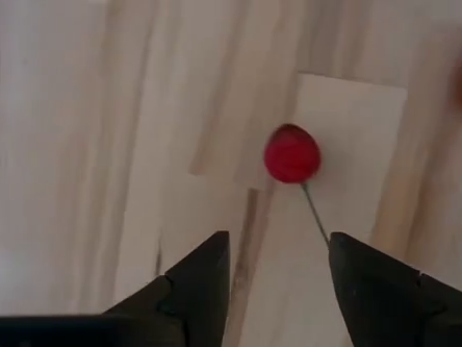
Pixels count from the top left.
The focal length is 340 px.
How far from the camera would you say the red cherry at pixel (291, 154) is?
12.6 cm
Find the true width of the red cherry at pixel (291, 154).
2.3 cm
